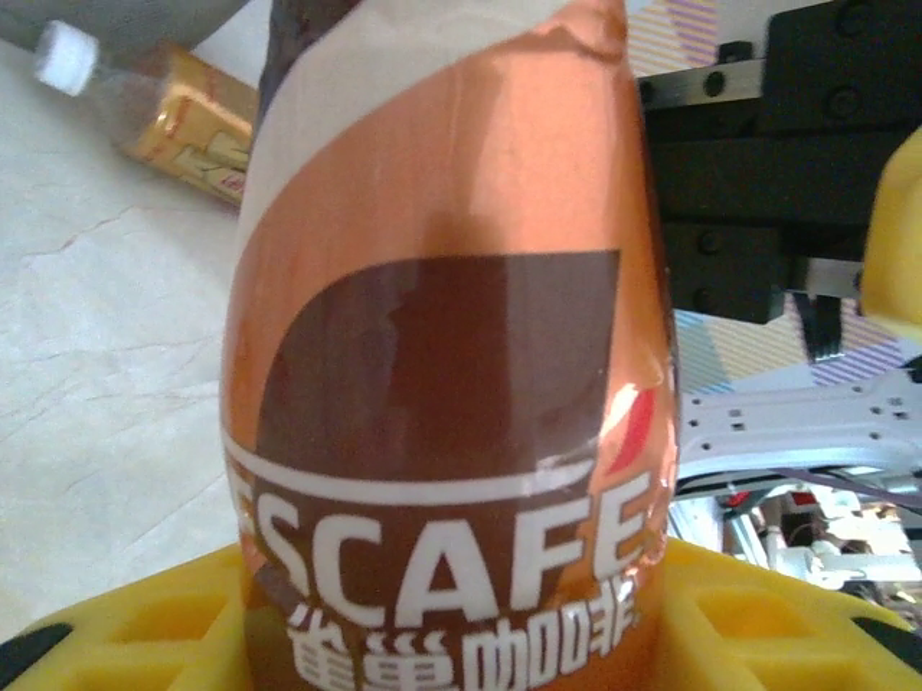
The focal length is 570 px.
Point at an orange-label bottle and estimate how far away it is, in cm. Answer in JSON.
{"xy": [450, 395], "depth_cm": 5.2}
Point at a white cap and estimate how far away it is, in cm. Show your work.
Pixel: (68, 51)
Endpoints: (52, 87), (78, 29)
Span in the image = √((78 − 52)² + (87 − 29)²) = 64 px
Real span ≈ 3.0 cm
Distance = focal length × real span ÷ span in the image = 570 × 3.0 ÷ 64 = 26.7 cm
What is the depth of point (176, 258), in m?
0.327
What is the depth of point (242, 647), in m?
0.061
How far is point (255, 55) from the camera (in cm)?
43.2
